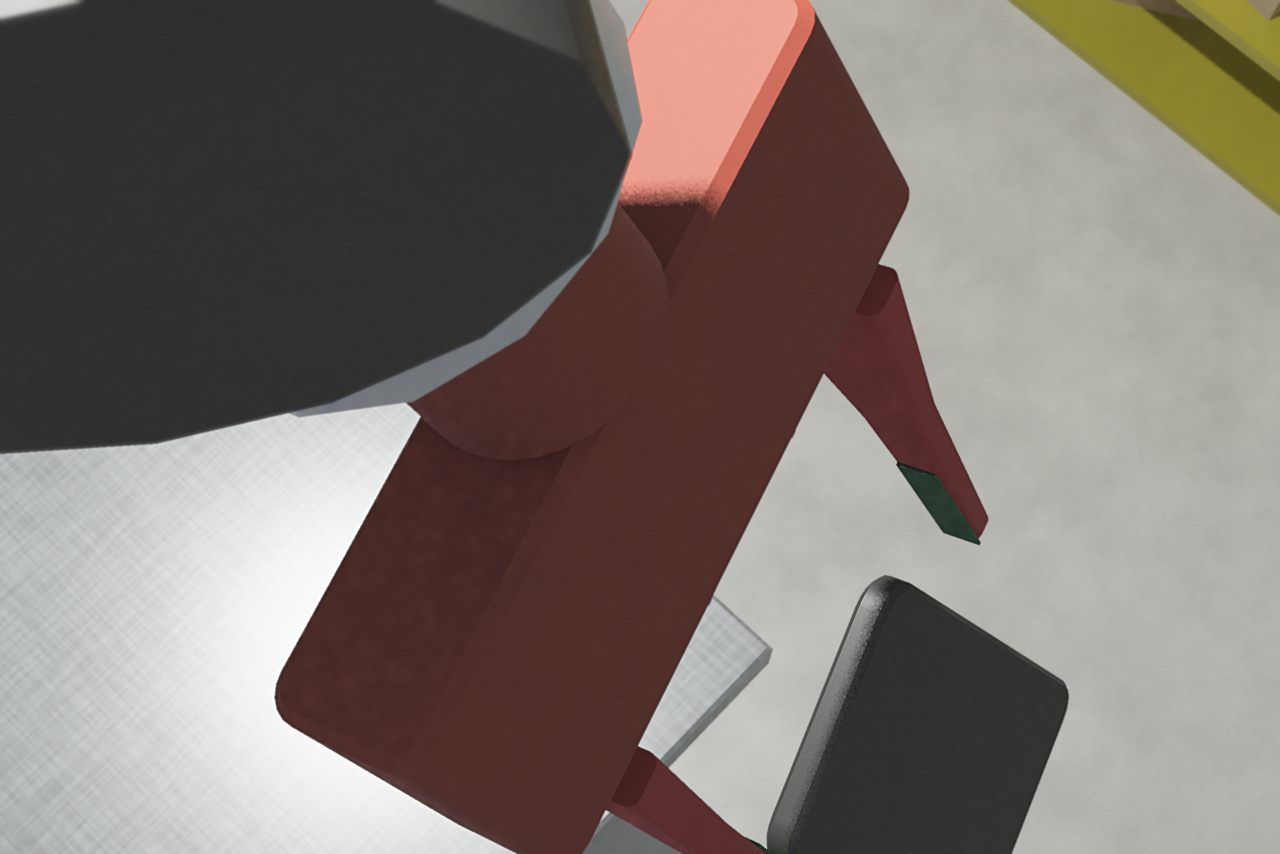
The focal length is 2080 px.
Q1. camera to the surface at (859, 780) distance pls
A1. about 46.8 centimetres

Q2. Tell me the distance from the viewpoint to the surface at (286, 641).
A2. about 86.7 centimetres

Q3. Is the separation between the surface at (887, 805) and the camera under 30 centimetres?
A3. no

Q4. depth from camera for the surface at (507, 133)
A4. about 20.3 centimetres

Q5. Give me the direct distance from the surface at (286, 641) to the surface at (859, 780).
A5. about 44.5 centimetres

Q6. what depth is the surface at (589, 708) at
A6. about 33.8 centimetres

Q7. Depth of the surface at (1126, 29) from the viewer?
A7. about 169.4 centimetres

